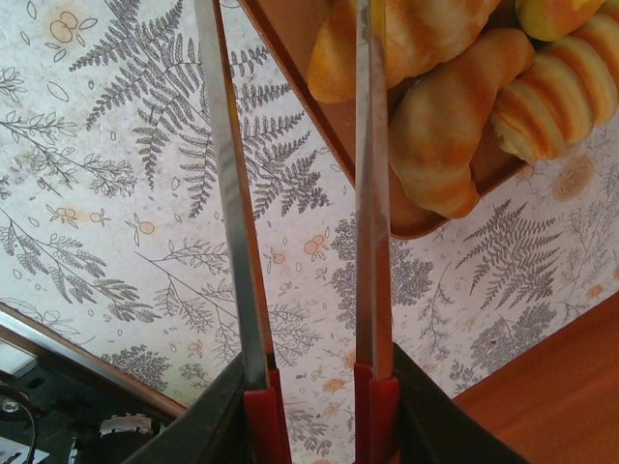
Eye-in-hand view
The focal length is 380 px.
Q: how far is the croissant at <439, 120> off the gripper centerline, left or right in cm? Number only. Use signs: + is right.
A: +6.7
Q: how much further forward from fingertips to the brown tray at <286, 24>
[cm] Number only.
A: 14.5
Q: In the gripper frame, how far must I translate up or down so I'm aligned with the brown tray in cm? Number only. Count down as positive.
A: -8.2
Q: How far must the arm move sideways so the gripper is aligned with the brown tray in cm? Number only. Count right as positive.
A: -1.5
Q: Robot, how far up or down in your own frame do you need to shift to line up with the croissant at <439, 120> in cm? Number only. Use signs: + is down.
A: -3.6
